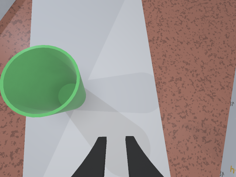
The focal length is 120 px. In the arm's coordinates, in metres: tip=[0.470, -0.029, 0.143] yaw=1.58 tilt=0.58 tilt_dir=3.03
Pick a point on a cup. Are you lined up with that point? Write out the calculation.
Cup: pixel (42, 82)
Spot straight below the gripper: (110, 126)
Error right in the image ≈ -0.098 m
Error up in the image ≈ 0.066 m
Image right, in the arm's axes = (cos(yaw), sin(yaw)) = (cos(1.58), sin(1.58)) = (-0.009, 1.000)
Image up, in the arm's axes = (-sin(yaw), cos(yaw)) = (-1.000, -0.009)
Move = error right × image right + error up × image up = -0.098 × (-0.009, 1.000) + 0.066 × (-1.000, -0.009) = (-0.065, -0.099) m
Target = tip + move = (0.470, -0.029) + (-0.065, -0.099) = (0.405, -0.128) m
Distance to move = √((-0.065)² + (-0.099)²) = 0.118 m
Lined up (within 0.02 m)? 0.118 ≥ 0.02, so no
